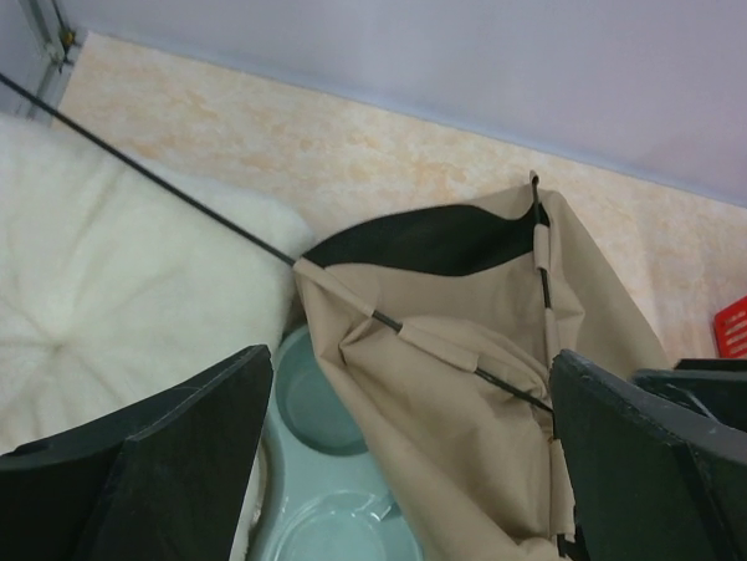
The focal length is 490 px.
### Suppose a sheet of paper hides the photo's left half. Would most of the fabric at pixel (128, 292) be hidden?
yes

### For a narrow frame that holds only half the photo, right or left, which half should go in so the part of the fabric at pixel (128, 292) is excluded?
right

